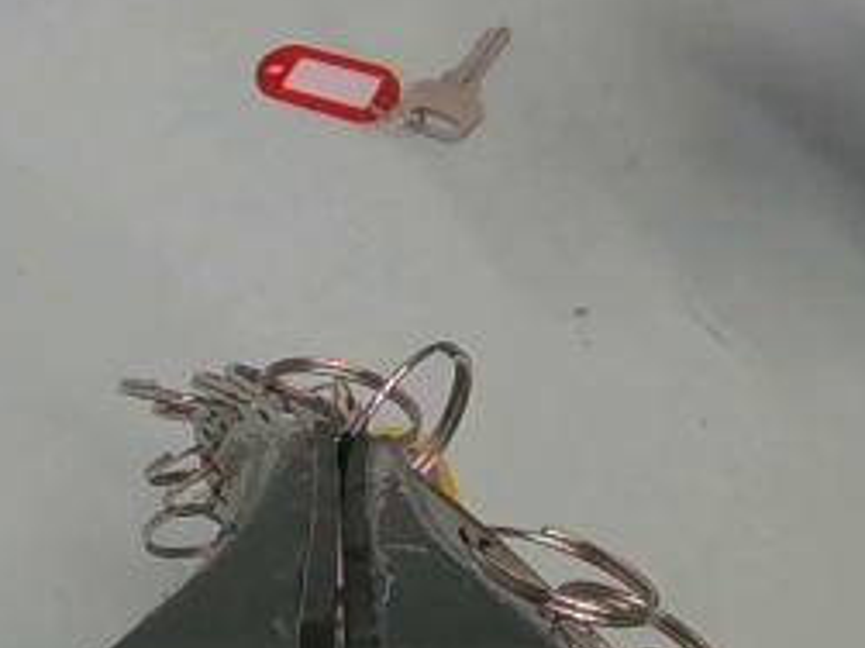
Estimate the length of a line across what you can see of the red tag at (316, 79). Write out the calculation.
Actual size ≈ 4.9 cm
Opposite edges: (258, 63), (398, 102)
Size in pixels = √((398 − 258)² + (102 − 63)²) = 145 px
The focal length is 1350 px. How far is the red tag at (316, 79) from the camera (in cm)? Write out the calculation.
Distance from the camera = focal length × actual size ÷ size in pixels = 1350 × 4.9 ÷ 145 = 45.6 cm
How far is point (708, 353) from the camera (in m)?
0.363
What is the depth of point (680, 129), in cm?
41.1
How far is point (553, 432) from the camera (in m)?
0.352
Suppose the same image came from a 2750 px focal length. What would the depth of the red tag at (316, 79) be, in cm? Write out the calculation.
Distance from the camera = focal length × actual size ÷ size in pixels = 2750 × 4.9 ÷ 145 = 92.9 cm
